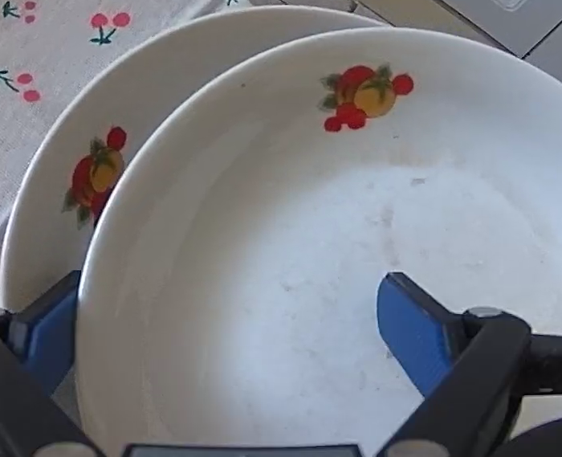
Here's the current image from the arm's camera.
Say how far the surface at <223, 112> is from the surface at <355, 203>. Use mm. They're about 47 mm apart.
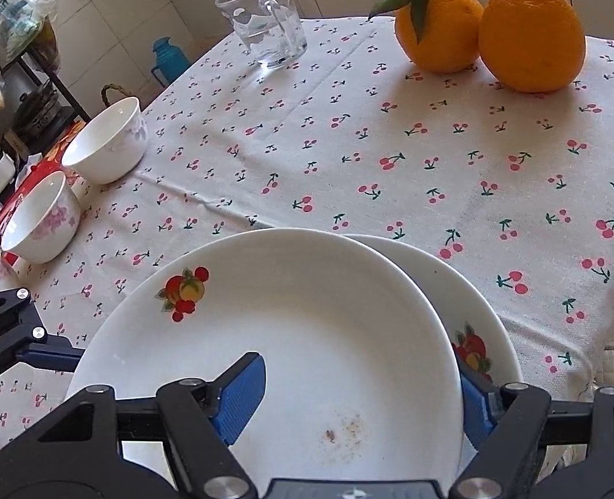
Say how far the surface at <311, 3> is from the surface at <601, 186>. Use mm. They're about 1402 mm apart.
